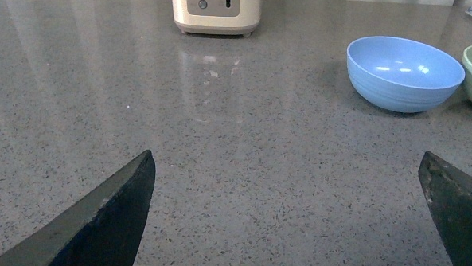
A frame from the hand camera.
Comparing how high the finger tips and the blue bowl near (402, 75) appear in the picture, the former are lower.
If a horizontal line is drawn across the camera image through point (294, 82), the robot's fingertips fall below it.
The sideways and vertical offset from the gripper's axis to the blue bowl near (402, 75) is 19.3 cm right and 12.2 cm down.
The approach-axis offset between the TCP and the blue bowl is 30.8 cm.
